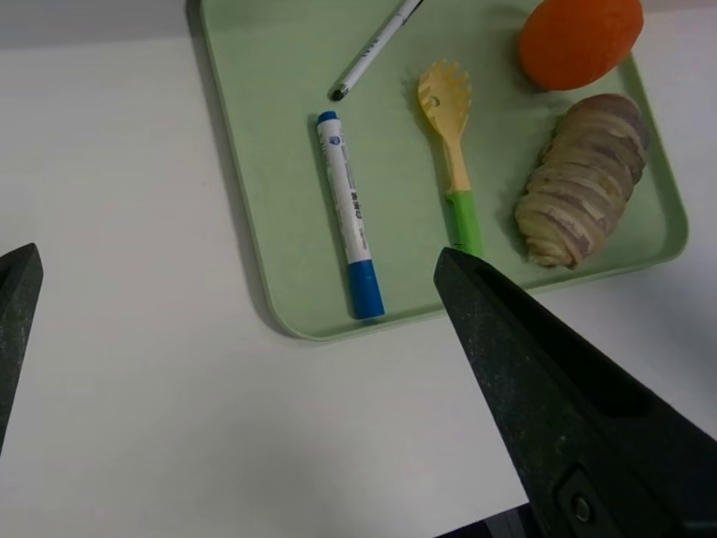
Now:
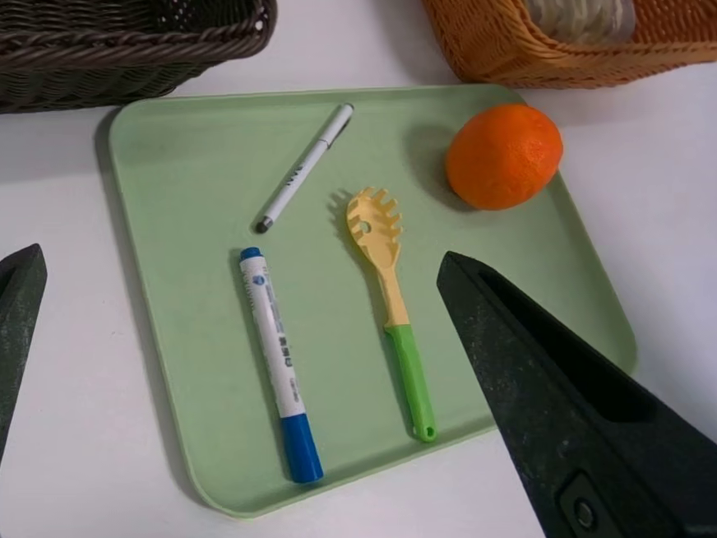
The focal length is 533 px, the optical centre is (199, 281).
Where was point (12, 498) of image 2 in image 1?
[123, 310]
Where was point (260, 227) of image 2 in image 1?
[336, 94]
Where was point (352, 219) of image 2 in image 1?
[422, 91]
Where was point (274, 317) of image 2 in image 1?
[347, 174]
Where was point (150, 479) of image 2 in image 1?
[236, 305]
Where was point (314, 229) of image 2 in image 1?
[386, 98]
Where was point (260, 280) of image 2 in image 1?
[336, 140]
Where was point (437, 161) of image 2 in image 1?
[510, 39]
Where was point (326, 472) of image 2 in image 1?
[387, 311]
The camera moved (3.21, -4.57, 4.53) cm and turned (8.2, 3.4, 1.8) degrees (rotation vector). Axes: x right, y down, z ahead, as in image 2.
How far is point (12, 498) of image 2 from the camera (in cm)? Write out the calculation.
In image 1: (123, 310)
Lens distortion: small
Corrected for the turn = (123, 310) rotated by (-8.2, -3.4, -1.8) degrees = (91, 391)
Shift in y = 391 - 498 = -107 px
Pixels from centre = 391 - 281 = 110 px
Depth = (focal length * move down - pixels from centre * move ahead) / shift = (533 * (-4.57) - 110 * 4.53) / (-107) = (-2435.81 - 498.3) / (-107) = -2934.11 / (-107) = 27.4 cm
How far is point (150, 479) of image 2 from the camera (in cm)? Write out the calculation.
In image 1: (236, 305)
Lens distortion: small
Corrected for the turn = (236, 305) rotated by (-8.2, -3.4, -1.8) degrees = (207, 382)
Shift in y = 382 - 479 = -97 px
Pixels from centre = 382 - 281 = 101 px
Depth = (focal length * move down - pixels from centre * move ahead) / shift = (533 * (-4.57) - 101 * 4.53) / (-97) = (-2435.81 - 457.53) / (-97) = -2893.34 / (-97) = 29.8 cm
